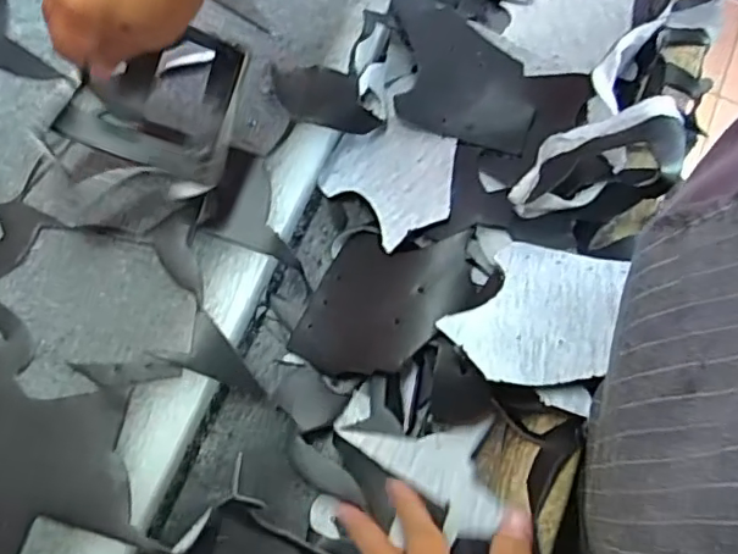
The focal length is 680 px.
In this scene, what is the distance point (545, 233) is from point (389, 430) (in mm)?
168

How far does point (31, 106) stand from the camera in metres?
0.482

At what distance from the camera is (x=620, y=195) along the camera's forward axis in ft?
1.478

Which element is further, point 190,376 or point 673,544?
point 190,376

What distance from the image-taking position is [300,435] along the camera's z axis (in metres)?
0.445

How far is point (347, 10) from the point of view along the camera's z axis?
0.514 m

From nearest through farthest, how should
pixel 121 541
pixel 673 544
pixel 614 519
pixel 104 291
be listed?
pixel 673 544
pixel 614 519
pixel 121 541
pixel 104 291

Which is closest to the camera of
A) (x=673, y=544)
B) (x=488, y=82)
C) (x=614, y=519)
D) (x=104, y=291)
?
(x=673, y=544)

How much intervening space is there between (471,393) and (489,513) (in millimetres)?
75

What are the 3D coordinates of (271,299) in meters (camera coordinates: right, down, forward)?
(-0.070, 0.016, 0.487)

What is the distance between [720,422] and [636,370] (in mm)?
51

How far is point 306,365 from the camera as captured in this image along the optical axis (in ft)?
1.553

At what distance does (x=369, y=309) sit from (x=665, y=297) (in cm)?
22.1

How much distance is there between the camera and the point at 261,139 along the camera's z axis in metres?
0.490

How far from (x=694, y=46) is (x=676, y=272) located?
29.9 centimetres

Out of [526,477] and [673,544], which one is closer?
[673,544]

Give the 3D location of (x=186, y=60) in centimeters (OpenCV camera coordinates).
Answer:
(-13.4, -15.8, 49.2)

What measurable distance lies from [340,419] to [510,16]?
344 mm

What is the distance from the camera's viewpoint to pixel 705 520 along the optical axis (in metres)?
0.229

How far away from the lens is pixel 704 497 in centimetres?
23.1

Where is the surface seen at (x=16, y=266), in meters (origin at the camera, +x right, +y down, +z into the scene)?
(-0.236, -0.007, 0.449)

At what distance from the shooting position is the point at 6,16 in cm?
49.8

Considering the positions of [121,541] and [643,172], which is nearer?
[121,541]
